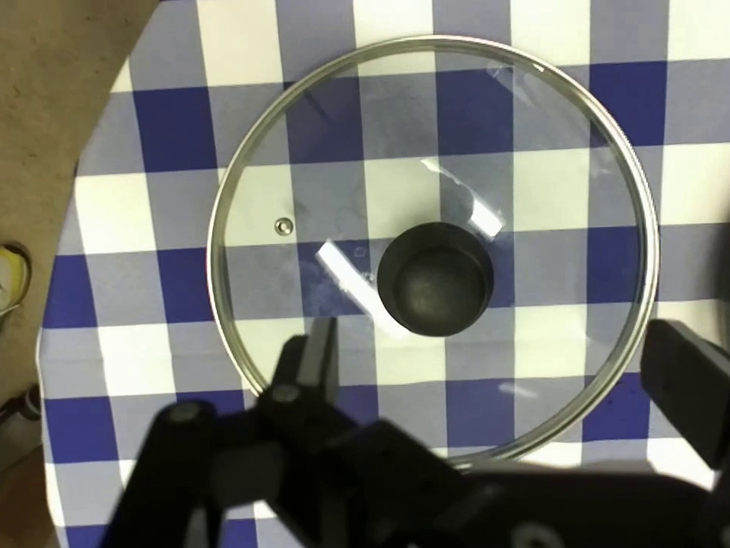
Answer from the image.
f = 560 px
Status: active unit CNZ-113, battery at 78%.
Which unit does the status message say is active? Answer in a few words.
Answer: CNZ-113
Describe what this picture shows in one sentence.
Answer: A round glass lid with a black knob and a metal rim lies on a blue and white checkered tablecloth, with dark gripper parts in the foreground.
Camera-to-lid at 542,190 range? In cm, please. Number only.
Answer: 30.5
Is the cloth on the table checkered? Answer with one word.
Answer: Yes
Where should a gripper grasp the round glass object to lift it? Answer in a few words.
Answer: By its black central knob
